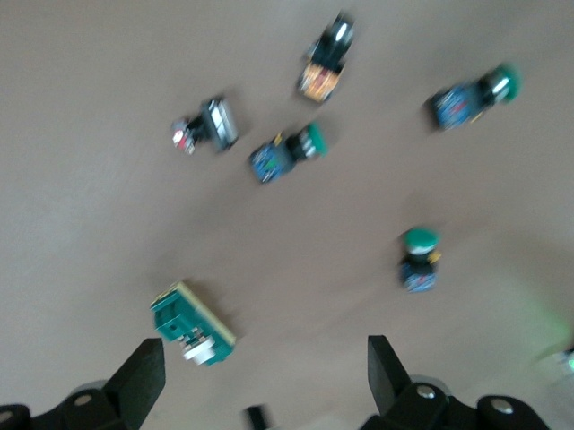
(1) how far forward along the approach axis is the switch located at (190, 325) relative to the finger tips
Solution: Around 0.252 m forward.
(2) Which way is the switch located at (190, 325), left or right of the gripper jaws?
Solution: It's left for the switch located at (190, 325).
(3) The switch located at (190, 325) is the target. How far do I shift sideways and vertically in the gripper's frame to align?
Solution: Go 0.108 m left and 0.104 m down.
